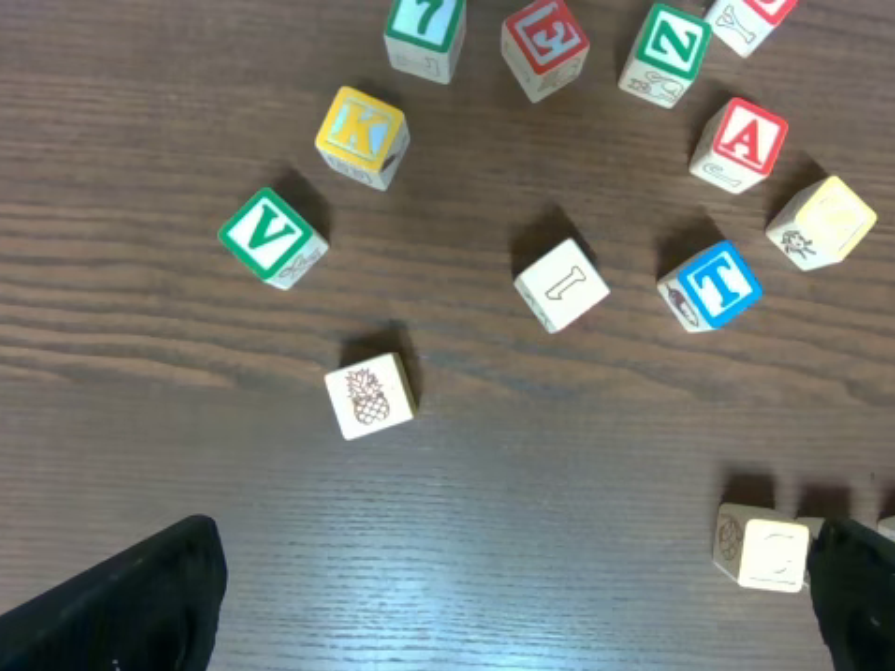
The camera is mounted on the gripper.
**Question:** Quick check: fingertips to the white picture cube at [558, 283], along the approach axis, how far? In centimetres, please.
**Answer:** 17.9 centimetres.

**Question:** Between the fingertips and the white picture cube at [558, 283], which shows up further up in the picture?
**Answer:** The white picture cube at [558, 283].

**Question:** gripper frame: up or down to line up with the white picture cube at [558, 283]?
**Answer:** Down.

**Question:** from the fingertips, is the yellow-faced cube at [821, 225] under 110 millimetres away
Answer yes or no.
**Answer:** No.

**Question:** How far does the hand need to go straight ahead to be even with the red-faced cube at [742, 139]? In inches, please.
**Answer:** 8.6 inches.

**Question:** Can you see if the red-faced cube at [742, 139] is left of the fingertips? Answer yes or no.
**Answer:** No.

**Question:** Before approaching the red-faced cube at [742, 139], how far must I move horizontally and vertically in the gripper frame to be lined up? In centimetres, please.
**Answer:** Right by 10.6 centimetres; up by 3.2 centimetres.

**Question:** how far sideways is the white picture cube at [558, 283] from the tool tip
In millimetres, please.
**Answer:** Right by 21 millimetres.

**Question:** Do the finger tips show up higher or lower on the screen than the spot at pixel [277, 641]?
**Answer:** Higher.

